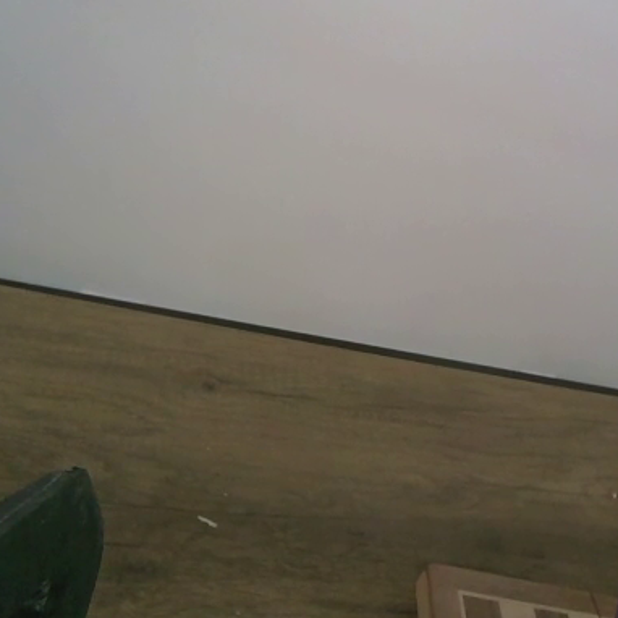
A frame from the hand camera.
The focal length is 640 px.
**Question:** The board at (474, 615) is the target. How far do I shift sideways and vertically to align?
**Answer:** right by 79 mm, down by 344 mm

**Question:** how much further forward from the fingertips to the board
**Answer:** approximately 238 mm

